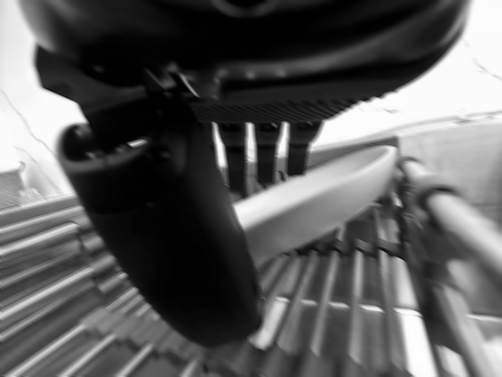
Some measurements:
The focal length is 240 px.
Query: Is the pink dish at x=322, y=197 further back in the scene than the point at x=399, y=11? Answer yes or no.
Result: yes
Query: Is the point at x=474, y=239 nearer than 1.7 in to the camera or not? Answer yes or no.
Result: no
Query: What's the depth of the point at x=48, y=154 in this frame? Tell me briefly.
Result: Roughly 33.1 in from the viewpoint.
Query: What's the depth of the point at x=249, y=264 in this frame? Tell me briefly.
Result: 3.0 in, roughly.
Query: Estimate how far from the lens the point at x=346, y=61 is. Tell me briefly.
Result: I'd say 1.8 in.
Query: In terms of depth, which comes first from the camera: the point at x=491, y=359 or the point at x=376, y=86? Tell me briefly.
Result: Looks like the point at x=376, y=86.
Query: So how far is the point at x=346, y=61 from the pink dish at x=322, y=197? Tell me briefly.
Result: Looks like 2.7 in.
